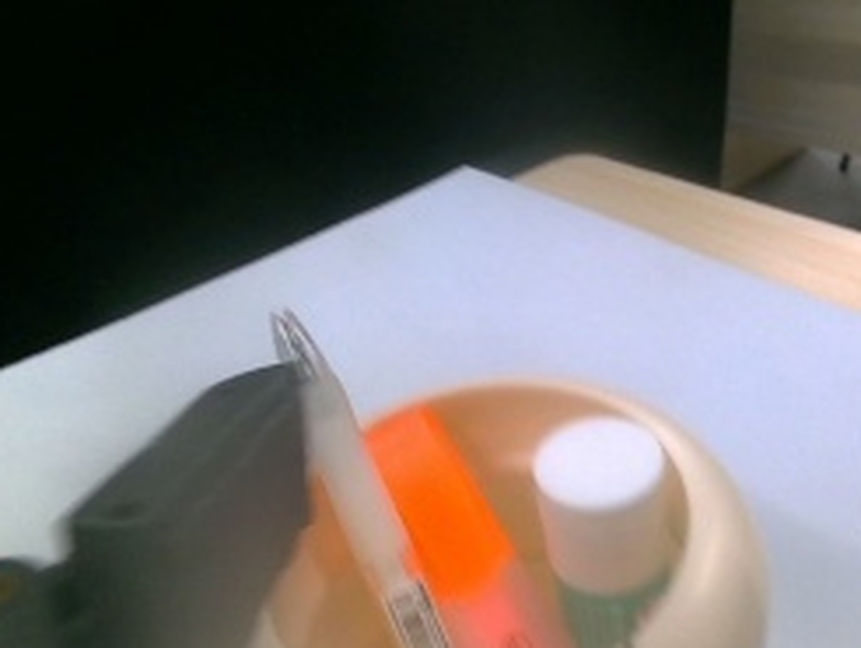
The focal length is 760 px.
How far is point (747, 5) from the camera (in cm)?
145.9
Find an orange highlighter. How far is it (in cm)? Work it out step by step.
Position in the image: (505, 632)
Edge pixels: (425, 574), (506, 533)
Apparent span = √((506 - 425)² + (574 - 533)²) = 91 px
Actual span ≈ 2.0 cm
Depth = focal length × actual span / apparent span = 760 × 2.0 / 91 = 16.7 cm
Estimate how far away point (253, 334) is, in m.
0.40
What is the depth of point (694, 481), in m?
0.14
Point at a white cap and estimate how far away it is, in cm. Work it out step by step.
Position in the image: (596, 460)
Edge pixels: (600, 418), (600, 590)
Apparent span = 590 - 418 = 172 px
Actual span ≈ 3.3 cm
Depth = focal length × actual span / apparent span = 760 × 3.3 / 172 = 14.6 cm
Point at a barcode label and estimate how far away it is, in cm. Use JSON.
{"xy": [411, 611], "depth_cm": 15.1}
